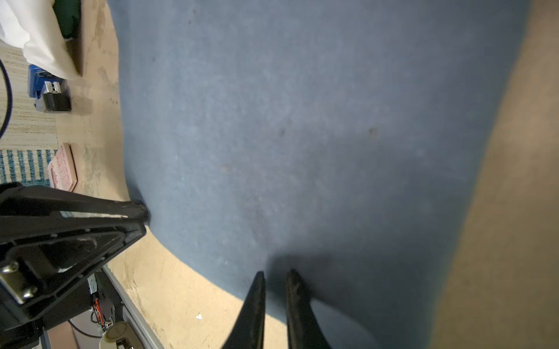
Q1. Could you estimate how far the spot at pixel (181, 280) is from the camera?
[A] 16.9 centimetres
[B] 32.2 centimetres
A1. A

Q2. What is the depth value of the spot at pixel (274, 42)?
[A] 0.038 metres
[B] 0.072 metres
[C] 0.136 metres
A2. B

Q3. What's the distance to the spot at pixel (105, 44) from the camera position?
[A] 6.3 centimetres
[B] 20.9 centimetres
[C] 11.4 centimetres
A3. B

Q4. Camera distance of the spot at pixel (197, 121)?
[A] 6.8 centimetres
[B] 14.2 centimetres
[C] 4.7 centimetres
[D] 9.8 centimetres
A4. D

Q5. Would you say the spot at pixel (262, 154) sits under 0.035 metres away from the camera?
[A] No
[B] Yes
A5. A

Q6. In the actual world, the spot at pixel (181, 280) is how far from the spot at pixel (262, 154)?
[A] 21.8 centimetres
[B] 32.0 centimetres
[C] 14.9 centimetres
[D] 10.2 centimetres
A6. C

